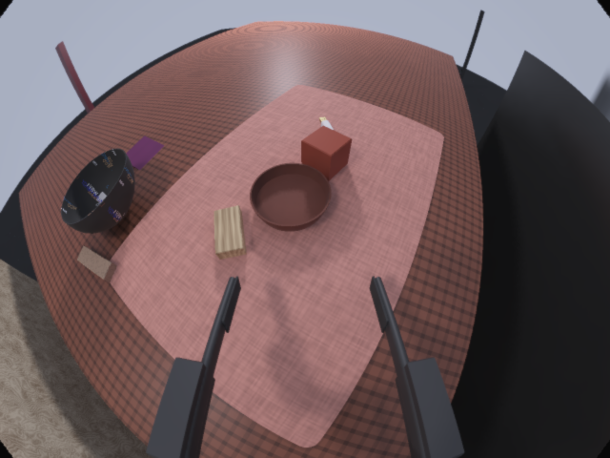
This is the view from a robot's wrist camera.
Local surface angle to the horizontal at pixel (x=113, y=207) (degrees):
77°
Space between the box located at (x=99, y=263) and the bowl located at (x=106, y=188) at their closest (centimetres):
2.1 cm
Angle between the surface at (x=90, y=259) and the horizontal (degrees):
0°
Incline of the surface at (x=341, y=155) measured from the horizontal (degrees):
89°
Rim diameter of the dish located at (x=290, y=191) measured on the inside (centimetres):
7.5 cm
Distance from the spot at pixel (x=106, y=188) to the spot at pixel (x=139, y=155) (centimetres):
7.9 cm
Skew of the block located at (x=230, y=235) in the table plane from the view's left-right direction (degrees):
77°
